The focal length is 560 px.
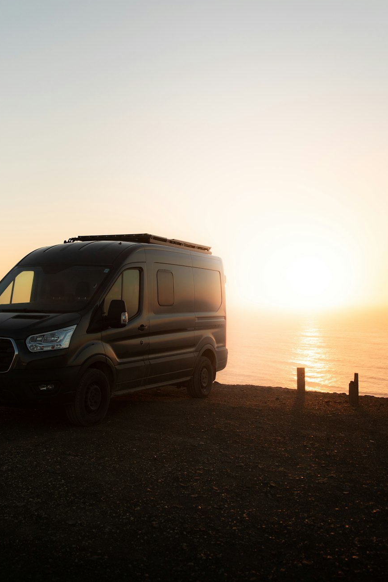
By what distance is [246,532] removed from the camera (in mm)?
4432

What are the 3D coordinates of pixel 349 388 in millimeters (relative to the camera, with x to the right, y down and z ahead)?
(3103, 1932, 11152)

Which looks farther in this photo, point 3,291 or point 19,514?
point 3,291

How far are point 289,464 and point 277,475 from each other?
0.53 meters

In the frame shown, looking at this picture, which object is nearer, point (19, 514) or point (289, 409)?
point (19, 514)

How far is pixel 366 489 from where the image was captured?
5583 millimetres

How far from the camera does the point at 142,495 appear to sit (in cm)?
523

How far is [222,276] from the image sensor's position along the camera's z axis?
12.5m

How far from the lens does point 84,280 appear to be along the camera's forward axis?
8.41 meters

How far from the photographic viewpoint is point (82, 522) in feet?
14.9

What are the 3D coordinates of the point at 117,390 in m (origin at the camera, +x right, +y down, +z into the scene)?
(-1.16, 1.50, 8.42)

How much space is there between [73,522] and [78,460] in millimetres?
1737

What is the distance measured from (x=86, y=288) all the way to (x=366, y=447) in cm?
450

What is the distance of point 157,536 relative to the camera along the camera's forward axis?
429cm

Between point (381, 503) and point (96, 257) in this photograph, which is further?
point (96, 257)

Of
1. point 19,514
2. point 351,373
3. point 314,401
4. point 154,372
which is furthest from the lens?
point 351,373

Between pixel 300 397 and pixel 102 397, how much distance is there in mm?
5336

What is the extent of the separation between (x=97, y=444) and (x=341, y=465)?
9.63ft

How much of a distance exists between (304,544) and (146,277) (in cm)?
562

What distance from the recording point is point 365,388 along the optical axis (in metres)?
60.7

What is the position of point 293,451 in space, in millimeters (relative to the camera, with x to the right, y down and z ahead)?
(1250, 2012, 7027)

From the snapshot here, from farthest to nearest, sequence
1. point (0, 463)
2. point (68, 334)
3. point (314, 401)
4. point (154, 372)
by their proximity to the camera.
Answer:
point (314, 401), point (154, 372), point (68, 334), point (0, 463)

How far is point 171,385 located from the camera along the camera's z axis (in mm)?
10176
